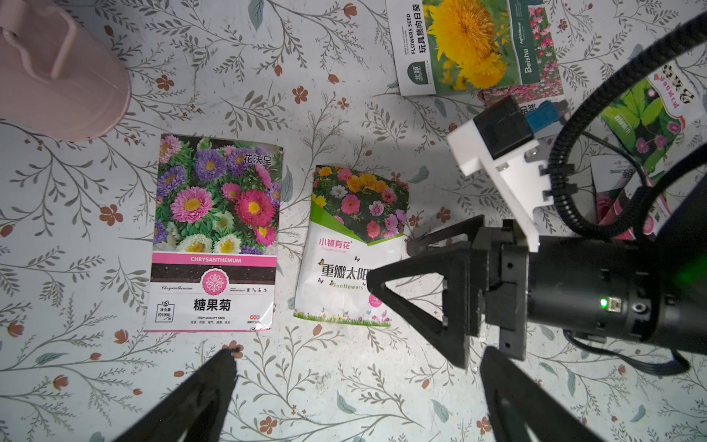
Operator: From the camera's view, which of right or left makes the statement 'the aster packet seen at x=214, y=233 lies to the ___ of the yellow-flower packet seen at x=458, y=45' true? Return JSON.
Robot: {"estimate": "left"}
Operator: Dragging the mouse pointer from the aster packet seen at x=214, y=233 to the yellow-flower packet seen at x=458, y=45 in this image, which way would it move, right or left? Return JSON.
Robot: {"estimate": "right"}
